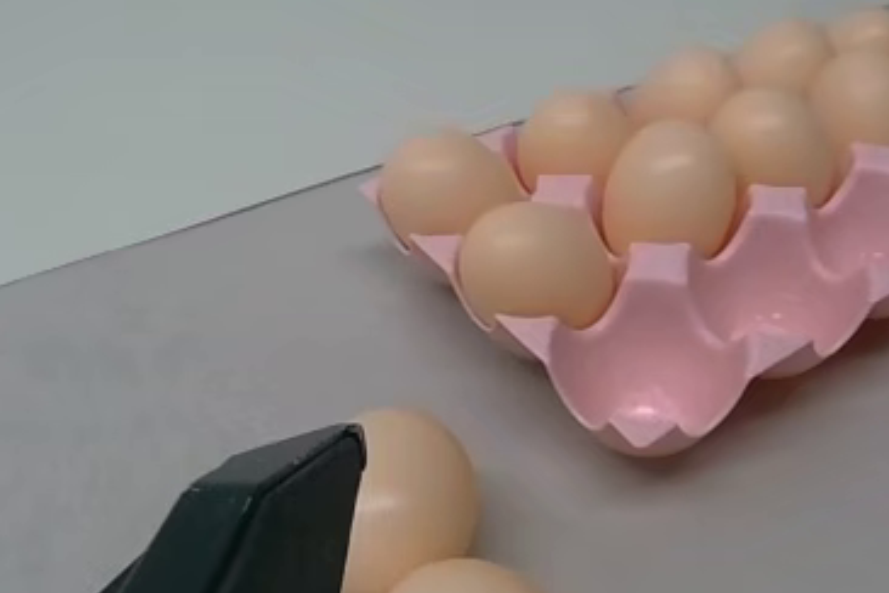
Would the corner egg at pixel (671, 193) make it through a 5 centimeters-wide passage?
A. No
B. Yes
B. Yes

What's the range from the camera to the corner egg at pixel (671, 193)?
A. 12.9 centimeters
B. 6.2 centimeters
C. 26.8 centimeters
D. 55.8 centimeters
C. 26.8 centimeters

